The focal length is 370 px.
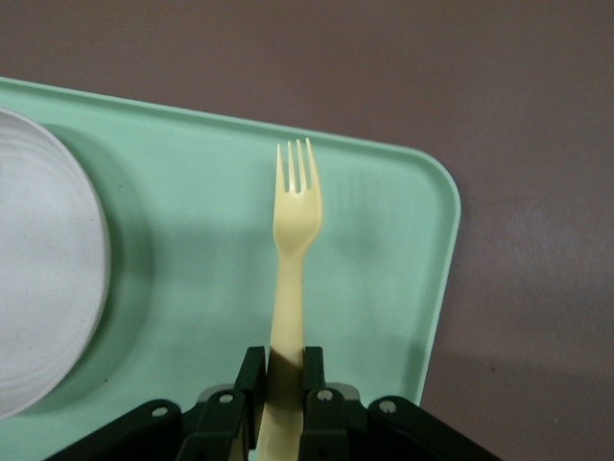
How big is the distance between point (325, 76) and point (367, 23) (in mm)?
41

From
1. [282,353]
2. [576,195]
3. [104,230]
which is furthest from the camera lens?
[104,230]

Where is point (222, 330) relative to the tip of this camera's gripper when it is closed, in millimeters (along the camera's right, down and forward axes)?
(-43, 1, 64)

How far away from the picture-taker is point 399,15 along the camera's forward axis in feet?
0.727

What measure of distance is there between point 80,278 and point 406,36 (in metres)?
0.250

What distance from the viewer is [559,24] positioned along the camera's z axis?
0.209m

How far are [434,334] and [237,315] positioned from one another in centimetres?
11.5

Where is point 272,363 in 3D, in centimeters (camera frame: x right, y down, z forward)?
(-1.5, 5.4, 15.2)

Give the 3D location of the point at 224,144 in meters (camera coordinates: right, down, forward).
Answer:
(-0.053, -0.054, 0.231)

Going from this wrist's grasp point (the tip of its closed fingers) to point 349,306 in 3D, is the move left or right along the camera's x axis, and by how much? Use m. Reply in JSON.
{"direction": "right", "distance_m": 0.034}

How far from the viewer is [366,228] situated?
0.217 meters

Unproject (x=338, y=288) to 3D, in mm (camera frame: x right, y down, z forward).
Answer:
(17, 33, 219)

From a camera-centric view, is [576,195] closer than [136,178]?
Yes

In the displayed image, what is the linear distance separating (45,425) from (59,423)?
0.034ft

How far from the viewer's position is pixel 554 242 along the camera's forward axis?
0.206 metres

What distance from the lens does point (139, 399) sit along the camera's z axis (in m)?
0.233

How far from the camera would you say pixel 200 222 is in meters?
0.232

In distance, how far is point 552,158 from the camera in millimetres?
207

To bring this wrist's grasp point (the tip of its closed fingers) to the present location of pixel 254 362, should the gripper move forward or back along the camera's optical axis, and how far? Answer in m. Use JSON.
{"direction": "back", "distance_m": 0.019}

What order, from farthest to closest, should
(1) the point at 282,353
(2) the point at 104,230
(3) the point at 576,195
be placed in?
(2) the point at 104,230, (3) the point at 576,195, (1) the point at 282,353

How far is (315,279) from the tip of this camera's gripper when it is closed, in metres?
0.066

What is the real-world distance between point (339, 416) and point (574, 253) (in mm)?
174

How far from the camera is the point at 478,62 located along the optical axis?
0.703ft

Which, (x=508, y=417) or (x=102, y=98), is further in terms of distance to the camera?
(x=102, y=98)

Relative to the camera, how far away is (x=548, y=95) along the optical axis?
20.8 centimetres

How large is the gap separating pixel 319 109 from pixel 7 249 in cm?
22.3

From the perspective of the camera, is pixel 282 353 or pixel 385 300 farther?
pixel 385 300
